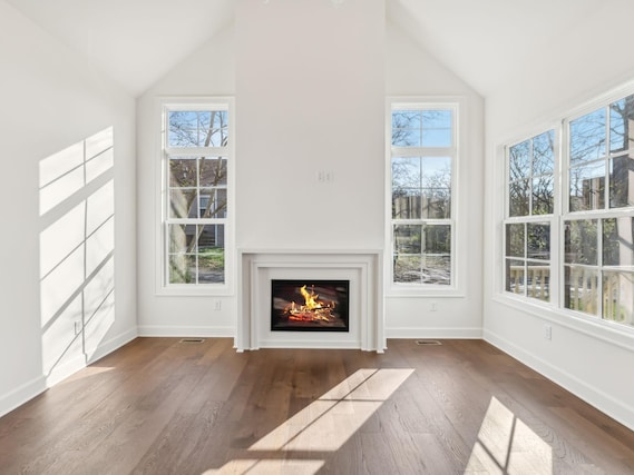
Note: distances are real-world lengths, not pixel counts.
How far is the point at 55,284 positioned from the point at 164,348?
1368 mm

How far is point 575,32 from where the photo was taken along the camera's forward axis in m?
3.10

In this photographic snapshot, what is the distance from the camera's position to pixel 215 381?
3201mm

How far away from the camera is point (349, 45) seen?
4.21 m

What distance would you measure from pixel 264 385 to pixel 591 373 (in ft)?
7.80

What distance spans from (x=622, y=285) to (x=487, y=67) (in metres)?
2.53

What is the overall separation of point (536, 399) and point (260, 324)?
100 inches

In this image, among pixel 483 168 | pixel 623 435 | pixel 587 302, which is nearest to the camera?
pixel 623 435

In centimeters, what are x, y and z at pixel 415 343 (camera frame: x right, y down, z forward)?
(108, 117, 444)

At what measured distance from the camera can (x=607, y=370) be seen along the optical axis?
2.74 meters

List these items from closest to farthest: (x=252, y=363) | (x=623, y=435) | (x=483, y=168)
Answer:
1. (x=623, y=435)
2. (x=252, y=363)
3. (x=483, y=168)

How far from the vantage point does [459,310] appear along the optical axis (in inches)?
184

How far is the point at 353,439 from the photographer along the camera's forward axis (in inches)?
90.6

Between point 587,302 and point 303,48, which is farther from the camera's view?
point 303,48

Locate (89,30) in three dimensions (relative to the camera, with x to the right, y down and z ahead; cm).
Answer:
(-193, -176, 330)

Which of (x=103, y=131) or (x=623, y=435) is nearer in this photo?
(x=623, y=435)

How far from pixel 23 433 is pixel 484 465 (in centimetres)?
262

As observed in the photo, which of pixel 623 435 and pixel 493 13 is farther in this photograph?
pixel 493 13

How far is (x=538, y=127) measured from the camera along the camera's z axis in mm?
3639

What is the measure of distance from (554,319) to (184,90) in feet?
14.6

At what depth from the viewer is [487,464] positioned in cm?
208

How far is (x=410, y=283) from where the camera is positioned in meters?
4.74

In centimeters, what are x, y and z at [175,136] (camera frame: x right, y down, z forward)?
(-172, -123, 475)
